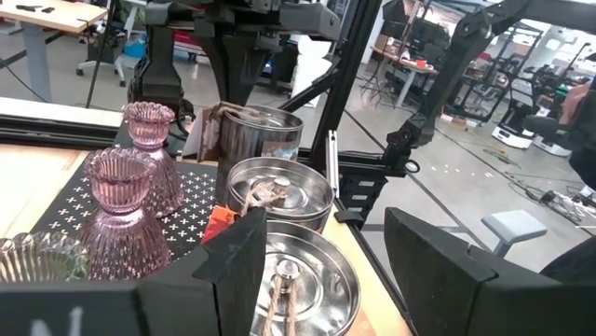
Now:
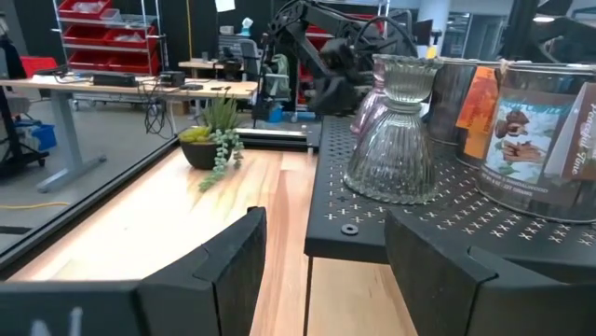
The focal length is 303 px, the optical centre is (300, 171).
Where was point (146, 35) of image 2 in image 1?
out of view
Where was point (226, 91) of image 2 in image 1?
[46, 17]
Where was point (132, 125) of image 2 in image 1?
out of view
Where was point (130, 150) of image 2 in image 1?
out of view
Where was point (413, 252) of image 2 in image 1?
on the gripper
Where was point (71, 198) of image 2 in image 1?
out of view
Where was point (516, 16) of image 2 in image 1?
[354, 31]
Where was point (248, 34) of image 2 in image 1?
out of view
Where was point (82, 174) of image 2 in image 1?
out of view
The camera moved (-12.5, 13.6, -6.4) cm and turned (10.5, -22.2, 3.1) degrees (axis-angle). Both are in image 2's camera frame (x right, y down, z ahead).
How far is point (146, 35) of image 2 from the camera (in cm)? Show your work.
Match in image 1: out of view, so can't triangulate
Depth: about 409.2 cm
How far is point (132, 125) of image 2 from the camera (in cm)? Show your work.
Match in image 1: out of view, so can't triangulate
Depth: about 385.6 cm
